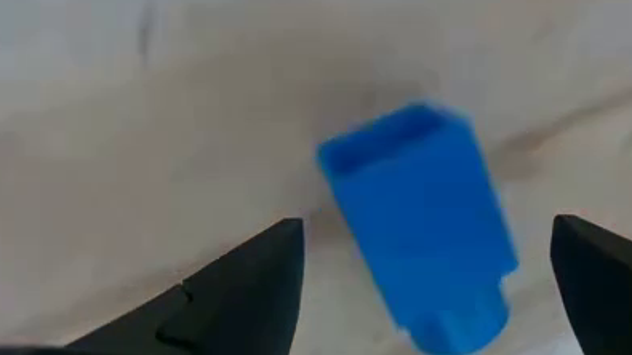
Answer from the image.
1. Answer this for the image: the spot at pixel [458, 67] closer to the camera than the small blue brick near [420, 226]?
No
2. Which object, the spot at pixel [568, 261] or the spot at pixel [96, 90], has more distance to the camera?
The spot at pixel [96, 90]
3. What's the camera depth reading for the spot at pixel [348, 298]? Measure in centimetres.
14 cm
